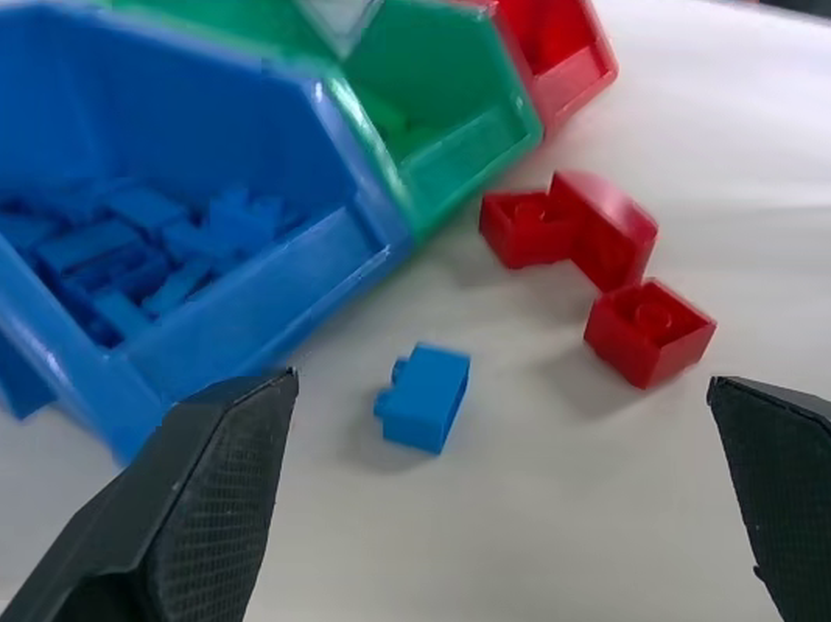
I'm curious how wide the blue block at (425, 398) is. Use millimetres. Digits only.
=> 22
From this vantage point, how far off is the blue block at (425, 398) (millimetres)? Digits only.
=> 185
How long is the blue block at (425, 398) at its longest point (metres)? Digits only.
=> 0.03
